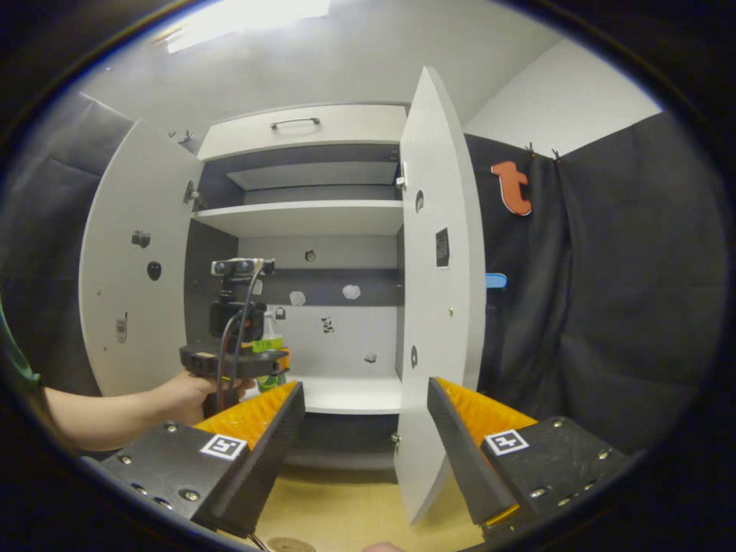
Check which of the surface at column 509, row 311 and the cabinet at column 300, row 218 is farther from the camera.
surface at column 509, row 311
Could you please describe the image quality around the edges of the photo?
Dark, with strong fisheye distortion
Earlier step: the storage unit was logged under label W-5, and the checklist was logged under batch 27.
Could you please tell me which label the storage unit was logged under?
The storage unit was logged under label W-5.
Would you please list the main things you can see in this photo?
I can see an open white cabinet, a green bottle, a person's arm, a hand-held gripper device, dark curtains and two gripper jaws in the foreground.
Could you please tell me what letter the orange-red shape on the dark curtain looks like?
It is shaped like a lowercase letter t.
